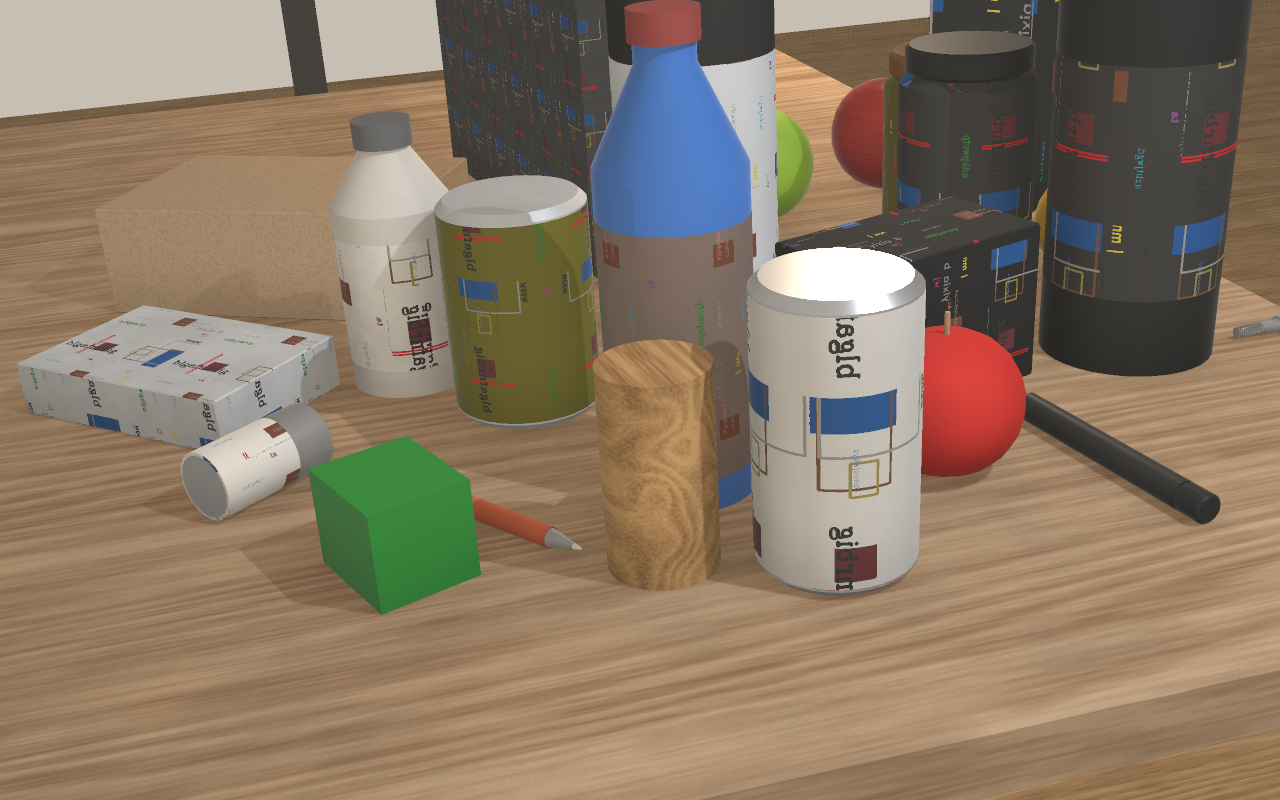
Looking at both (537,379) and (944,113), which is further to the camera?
(944,113)

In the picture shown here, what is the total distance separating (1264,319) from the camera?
30.94 inches

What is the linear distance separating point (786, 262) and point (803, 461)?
7.6 centimetres

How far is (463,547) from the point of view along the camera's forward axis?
1.900ft

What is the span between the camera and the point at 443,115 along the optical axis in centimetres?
133.9

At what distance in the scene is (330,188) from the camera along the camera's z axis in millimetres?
884

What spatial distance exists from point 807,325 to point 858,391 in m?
0.031

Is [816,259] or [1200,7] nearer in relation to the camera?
[816,259]

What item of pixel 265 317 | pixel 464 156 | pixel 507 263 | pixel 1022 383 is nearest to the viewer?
pixel 1022 383

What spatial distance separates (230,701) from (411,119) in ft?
2.932

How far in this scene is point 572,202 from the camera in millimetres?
683

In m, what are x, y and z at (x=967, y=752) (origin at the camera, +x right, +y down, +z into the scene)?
(0.109, 0.117, 0.481)

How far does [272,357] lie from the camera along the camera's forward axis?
2.427 feet

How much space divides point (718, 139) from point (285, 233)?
0.365 metres

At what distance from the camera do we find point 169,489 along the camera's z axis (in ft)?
2.213

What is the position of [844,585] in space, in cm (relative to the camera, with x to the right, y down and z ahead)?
(7.8, 7.1, 55.3)

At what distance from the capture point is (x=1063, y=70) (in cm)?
70.0
